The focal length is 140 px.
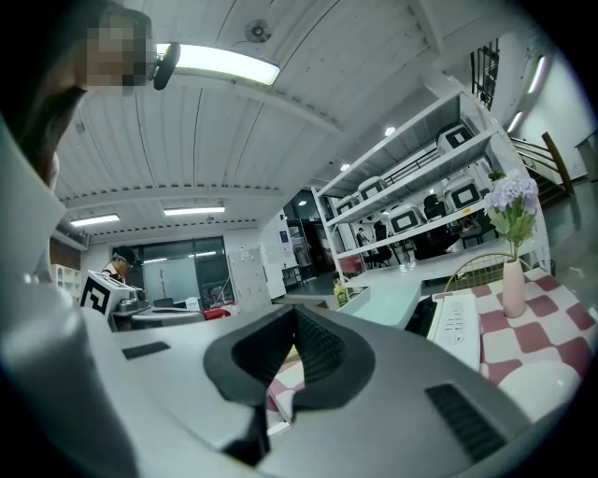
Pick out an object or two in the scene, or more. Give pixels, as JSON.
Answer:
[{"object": "stove", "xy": [459, 322]}]

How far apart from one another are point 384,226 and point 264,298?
365.3cm

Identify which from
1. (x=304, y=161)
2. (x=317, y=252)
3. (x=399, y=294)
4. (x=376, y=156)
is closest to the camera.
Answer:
(x=399, y=294)

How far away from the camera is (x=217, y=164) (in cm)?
205.3

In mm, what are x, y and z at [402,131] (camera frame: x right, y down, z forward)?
(938, -946, 897)

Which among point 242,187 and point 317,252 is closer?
point 242,187

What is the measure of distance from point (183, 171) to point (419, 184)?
10.851 ft

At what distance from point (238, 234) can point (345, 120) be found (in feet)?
14.29

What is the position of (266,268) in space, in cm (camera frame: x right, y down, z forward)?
(-96.3, 100.2, 439.1)

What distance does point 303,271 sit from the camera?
5.39 m

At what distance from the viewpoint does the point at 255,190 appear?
3057 millimetres

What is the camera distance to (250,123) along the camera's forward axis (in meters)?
1.56

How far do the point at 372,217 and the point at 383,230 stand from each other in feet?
3.58

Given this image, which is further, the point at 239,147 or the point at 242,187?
the point at 242,187

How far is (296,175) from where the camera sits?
298.8 cm

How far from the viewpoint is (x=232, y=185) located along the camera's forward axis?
8.895ft

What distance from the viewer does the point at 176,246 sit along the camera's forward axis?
3.67 meters

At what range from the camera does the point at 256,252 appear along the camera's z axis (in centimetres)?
430.1
